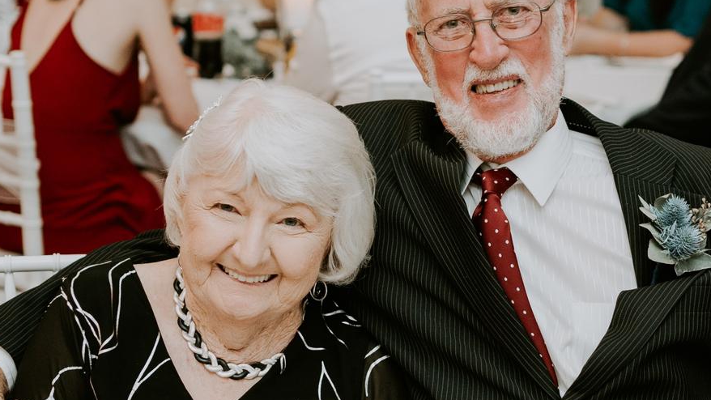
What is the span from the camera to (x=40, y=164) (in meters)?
2.88

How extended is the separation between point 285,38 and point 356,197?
2.14m

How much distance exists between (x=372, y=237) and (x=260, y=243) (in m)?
0.20

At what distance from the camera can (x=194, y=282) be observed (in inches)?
60.4

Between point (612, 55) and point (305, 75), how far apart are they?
4.40ft

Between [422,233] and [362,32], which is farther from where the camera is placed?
[362,32]

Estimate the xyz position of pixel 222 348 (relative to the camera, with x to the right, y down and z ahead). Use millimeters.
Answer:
(-202, 226, 1575)

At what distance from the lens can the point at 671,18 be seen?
4345 millimetres

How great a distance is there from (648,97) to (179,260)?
214 cm

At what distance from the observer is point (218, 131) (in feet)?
4.89

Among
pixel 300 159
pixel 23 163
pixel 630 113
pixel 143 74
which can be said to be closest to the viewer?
pixel 300 159

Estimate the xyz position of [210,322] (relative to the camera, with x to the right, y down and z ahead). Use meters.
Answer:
(-0.22, 0.19, 1.57)

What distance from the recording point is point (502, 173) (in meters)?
1.69

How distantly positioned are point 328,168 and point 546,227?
1.33 ft

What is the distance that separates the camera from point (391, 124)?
1.79 meters

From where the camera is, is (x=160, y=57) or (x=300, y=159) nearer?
(x=300, y=159)

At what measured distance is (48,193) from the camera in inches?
114

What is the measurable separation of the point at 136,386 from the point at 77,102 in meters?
1.50

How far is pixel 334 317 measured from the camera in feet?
5.34

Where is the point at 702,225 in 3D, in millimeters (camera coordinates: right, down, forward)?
(527, 39, 1533)

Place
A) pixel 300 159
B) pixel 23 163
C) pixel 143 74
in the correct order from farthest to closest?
pixel 143 74
pixel 23 163
pixel 300 159

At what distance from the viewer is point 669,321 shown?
1.51 metres
